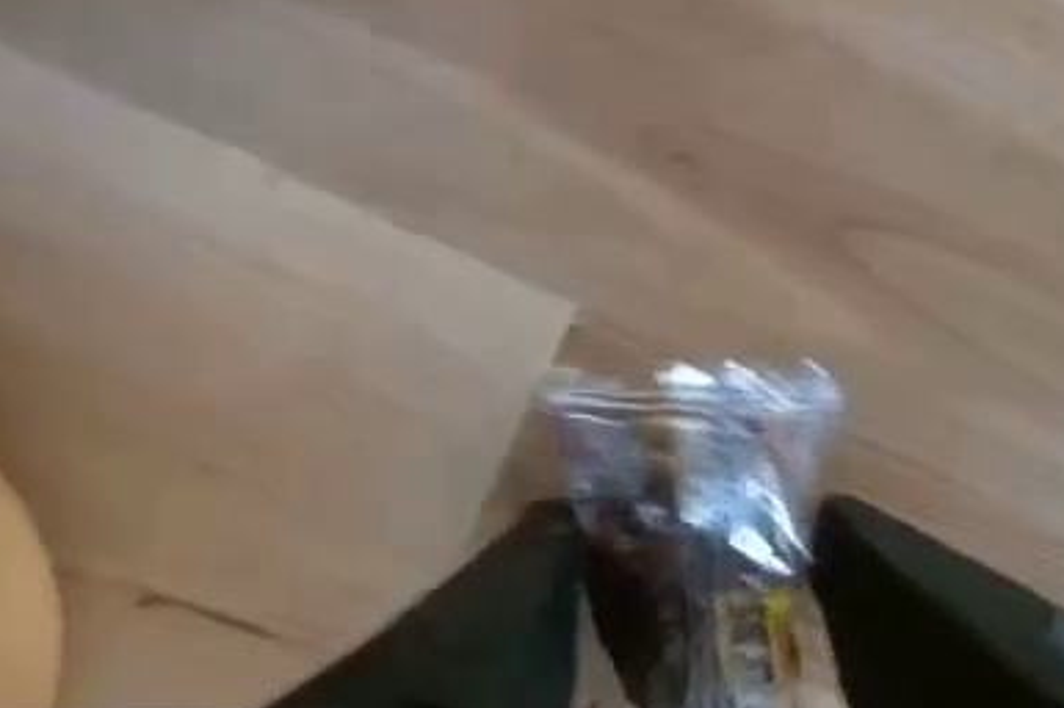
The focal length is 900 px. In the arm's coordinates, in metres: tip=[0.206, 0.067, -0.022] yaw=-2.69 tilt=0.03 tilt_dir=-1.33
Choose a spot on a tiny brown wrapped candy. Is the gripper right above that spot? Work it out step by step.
Tiny brown wrapped candy: pixel (692, 546)
Where the gripper would land: (718, 532)
Error right in the image ≈ -0.004 m
Error up in the image ≈ 0.005 m
Image right, in the arm's axes = (cos(yaw), sin(yaw)) = (cos(-2.69), sin(-2.69)) = (-0.900, -0.436)
Image up, in the arm's axes = (-sin(yaw), cos(yaw)) = (0.436, -0.900)
Move = error right × image right + error up × image up = -0.004 × (-0.900, -0.436) + 0.005 × (0.436, -0.900) = (0.006, -0.003) m
Goal = tip + move = (0.206, 0.067) + (0.006, -0.003) = (0.212, 0.064) m
Length of the move = √(0.006² + (-0.003)²) = 0.007 m
Lined up (within 0.02 m)? 0.007 < 0.02, so yes
